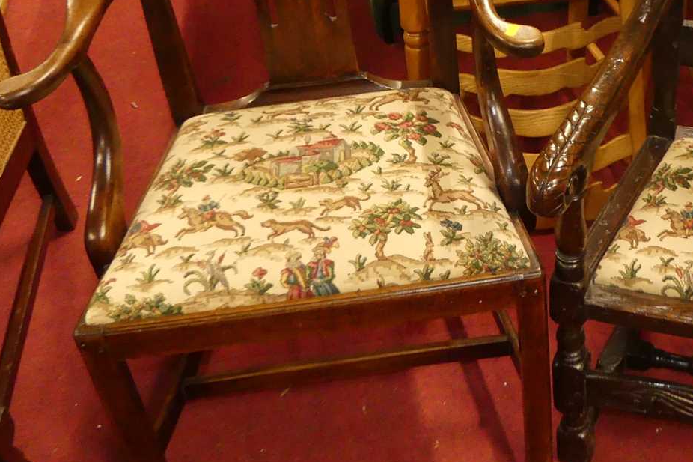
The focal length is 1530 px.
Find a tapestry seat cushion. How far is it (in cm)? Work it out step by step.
Location: (313, 210)
Edges: (121, 246), (488, 176)
Apparent size = sqrt((488 - 121)**2 + (246 - 176)**2) = 374 px
True size ~ 47.3 cm
Distance from the camera = focal length * true size / apparent size = 1530 * 47.3 / 374 = 193.5 cm
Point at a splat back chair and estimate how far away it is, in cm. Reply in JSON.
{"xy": [297, 142], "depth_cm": 204.4}
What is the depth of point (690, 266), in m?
1.903
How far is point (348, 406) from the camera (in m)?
2.244
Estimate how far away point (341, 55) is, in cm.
218.1
